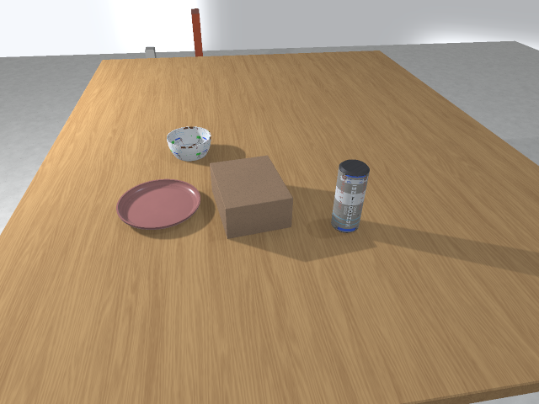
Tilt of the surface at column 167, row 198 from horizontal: 0°
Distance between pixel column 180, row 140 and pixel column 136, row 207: 271 millimetres
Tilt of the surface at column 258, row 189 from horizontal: 0°
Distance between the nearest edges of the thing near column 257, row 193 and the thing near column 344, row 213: 77 millimetres
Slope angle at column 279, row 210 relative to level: 90°
